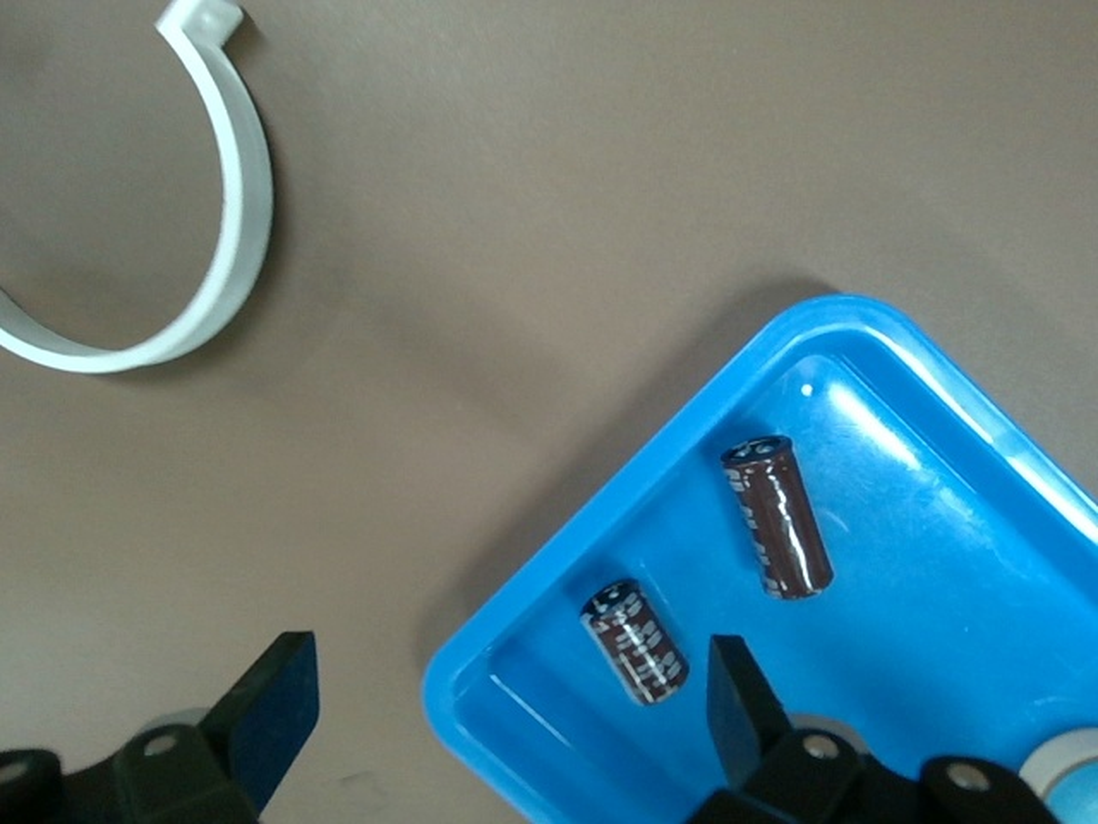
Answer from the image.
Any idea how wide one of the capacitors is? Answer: 26 mm
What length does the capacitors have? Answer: 52 mm
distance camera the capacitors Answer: 277 mm
